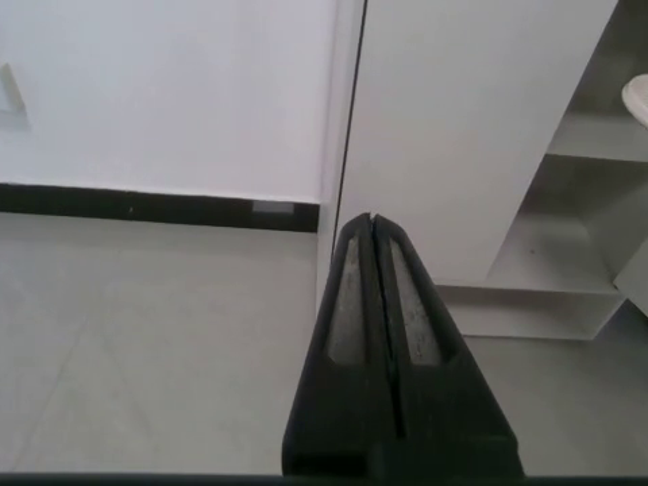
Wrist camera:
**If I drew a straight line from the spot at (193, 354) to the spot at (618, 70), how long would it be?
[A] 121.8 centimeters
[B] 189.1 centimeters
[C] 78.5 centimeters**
[C] 78.5 centimeters

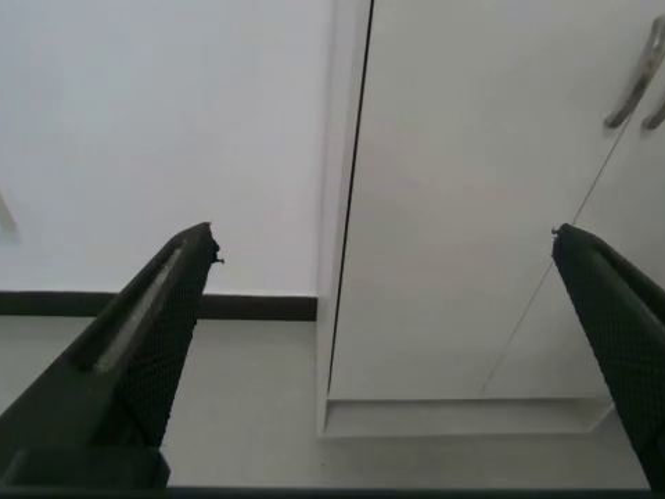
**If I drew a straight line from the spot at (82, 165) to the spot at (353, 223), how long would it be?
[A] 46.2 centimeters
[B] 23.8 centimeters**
[A] 46.2 centimeters

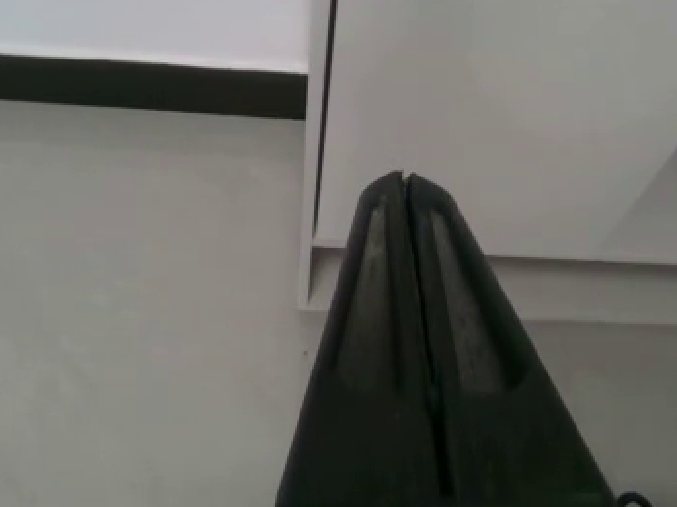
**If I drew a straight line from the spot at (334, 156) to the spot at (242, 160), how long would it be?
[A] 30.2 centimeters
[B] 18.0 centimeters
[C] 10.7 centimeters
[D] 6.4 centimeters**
[A] 30.2 centimeters

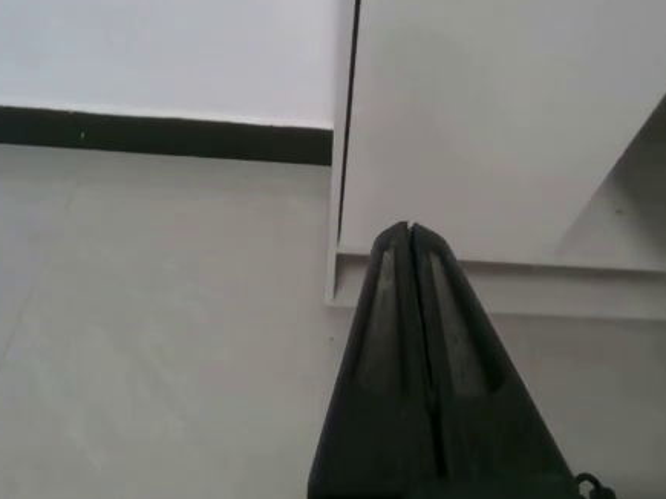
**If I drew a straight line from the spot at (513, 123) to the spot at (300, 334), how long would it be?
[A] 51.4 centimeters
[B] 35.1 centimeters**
[B] 35.1 centimeters

